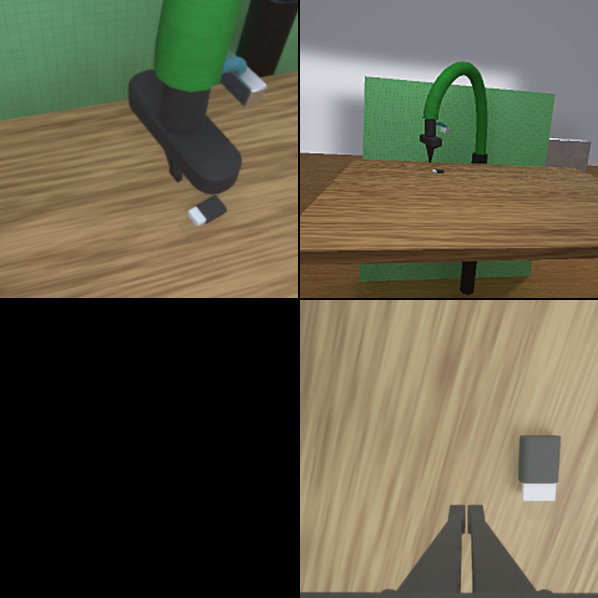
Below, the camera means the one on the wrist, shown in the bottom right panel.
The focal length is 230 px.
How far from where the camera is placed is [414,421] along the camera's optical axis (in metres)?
0.160

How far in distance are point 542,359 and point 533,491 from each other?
86mm

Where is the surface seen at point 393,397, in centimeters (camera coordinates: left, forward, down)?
(3.7, 15.9, -3.4)

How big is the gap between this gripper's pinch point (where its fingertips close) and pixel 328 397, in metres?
0.117

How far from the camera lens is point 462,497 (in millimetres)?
166

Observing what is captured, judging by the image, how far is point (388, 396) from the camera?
15.9 cm

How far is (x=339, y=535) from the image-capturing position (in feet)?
0.584

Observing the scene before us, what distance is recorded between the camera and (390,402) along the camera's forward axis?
0.522ft

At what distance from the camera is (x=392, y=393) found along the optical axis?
0.158 meters

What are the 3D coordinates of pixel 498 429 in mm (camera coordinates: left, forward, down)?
(-34, 157, -13)

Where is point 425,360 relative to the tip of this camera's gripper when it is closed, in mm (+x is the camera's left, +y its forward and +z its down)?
(25, 22, -92)

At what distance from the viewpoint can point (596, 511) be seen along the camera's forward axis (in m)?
0.161

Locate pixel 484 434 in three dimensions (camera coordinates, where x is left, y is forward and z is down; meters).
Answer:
(-0.024, 0.158, -0.010)

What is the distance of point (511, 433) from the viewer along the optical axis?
15.6 centimetres

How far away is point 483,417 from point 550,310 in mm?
78

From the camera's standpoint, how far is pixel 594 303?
0.458 feet

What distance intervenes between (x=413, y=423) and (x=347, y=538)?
0.099 metres

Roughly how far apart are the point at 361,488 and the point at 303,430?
55 millimetres

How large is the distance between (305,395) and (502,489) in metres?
0.148
